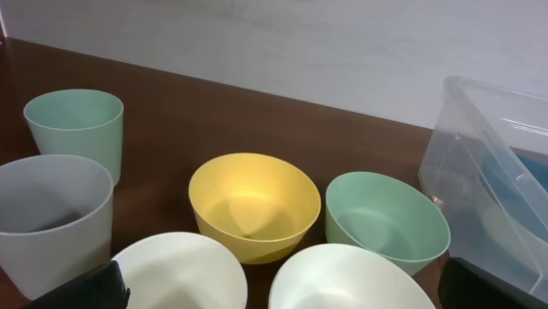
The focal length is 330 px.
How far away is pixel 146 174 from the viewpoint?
369 mm

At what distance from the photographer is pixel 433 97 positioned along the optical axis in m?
0.578

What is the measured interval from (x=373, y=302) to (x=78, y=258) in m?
0.217

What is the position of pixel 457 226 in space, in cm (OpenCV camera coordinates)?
(18.4, 7.2, 32.1)

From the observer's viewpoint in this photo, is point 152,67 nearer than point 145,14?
No

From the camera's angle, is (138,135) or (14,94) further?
(14,94)

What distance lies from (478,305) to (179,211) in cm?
29.3

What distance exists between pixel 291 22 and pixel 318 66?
8.5cm

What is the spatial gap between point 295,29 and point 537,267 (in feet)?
1.533

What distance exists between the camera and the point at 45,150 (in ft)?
0.944

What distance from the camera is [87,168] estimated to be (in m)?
0.241

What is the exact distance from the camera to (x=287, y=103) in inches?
23.25

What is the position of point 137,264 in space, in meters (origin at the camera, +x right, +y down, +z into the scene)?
(-0.079, 0.064, 0.191)

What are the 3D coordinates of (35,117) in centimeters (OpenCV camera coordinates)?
(-20.5, -3.2, 28.9)

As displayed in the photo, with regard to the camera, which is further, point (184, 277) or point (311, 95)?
point (311, 95)

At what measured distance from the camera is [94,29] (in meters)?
0.593

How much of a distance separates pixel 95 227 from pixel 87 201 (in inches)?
2.25

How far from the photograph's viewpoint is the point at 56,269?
207mm

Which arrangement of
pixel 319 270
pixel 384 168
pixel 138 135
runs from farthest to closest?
1. pixel 384 168
2. pixel 138 135
3. pixel 319 270

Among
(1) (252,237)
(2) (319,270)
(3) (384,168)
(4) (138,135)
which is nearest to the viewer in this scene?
(2) (319,270)

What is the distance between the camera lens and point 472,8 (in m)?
0.502

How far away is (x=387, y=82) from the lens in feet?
1.887

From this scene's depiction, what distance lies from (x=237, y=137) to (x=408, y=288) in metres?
0.297
